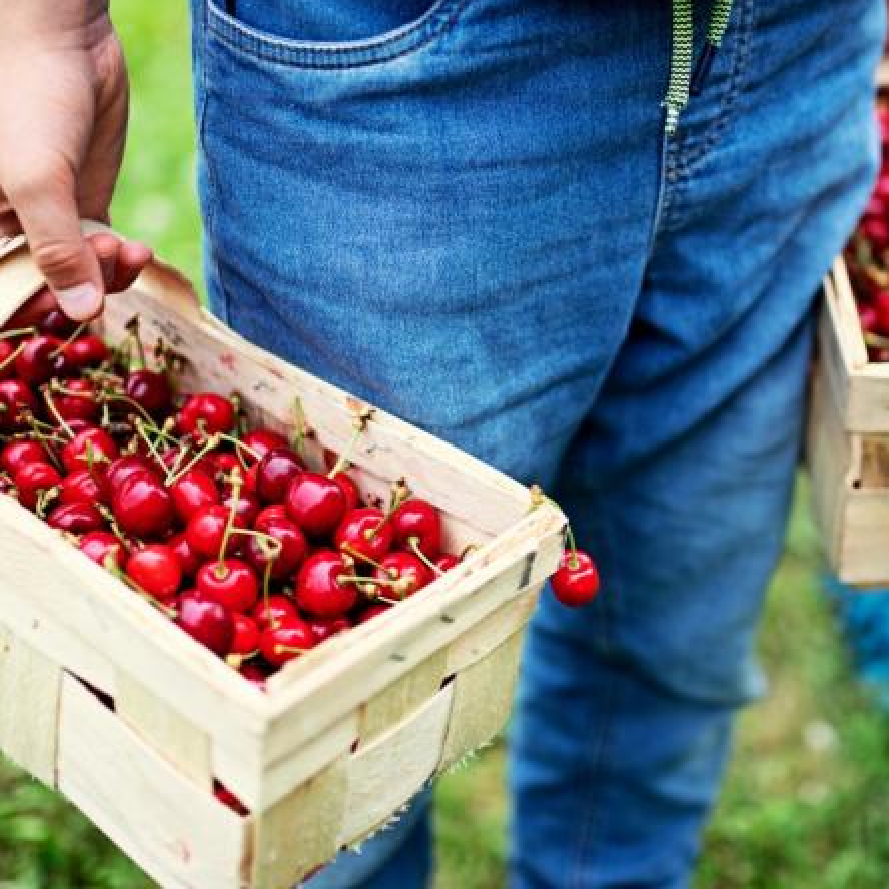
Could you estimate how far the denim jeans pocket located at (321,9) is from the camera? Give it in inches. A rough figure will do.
32 in
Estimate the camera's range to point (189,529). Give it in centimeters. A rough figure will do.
86 cm
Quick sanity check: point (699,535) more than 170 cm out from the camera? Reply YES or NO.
NO
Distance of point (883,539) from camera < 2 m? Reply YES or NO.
YES
